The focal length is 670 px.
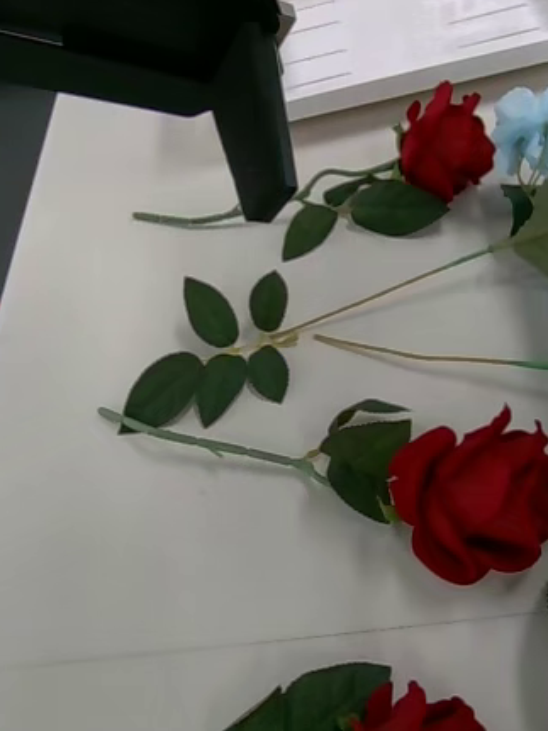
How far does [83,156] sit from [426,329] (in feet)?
1.386

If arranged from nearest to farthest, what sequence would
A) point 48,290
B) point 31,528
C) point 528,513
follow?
point 528,513, point 31,528, point 48,290

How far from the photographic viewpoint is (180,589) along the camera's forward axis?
0.383 metres

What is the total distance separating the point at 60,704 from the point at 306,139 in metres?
0.500

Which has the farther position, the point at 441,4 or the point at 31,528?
the point at 441,4

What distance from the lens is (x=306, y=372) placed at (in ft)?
1.514

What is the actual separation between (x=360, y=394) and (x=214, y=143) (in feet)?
1.101

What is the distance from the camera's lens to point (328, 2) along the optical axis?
29.70 inches

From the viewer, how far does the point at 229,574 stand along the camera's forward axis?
0.383 m

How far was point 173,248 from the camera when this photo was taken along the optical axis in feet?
1.878

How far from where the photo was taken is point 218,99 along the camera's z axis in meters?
0.234

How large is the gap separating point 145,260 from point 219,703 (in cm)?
36.2

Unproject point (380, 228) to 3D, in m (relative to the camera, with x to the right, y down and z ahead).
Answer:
(0.083, -0.107, 0.529)

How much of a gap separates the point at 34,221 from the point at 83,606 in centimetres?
39.4

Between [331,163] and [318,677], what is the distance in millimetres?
432

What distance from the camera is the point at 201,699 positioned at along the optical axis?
0.343 meters

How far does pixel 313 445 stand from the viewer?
425mm

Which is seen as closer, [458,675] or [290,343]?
[458,675]

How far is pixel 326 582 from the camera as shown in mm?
368

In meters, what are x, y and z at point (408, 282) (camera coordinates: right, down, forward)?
(0.097, -0.060, 0.490)

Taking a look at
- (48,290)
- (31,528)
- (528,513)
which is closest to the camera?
(528,513)

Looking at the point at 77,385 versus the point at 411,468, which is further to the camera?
the point at 77,385

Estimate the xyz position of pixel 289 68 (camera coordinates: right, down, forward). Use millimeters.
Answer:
(15, -303, 697)
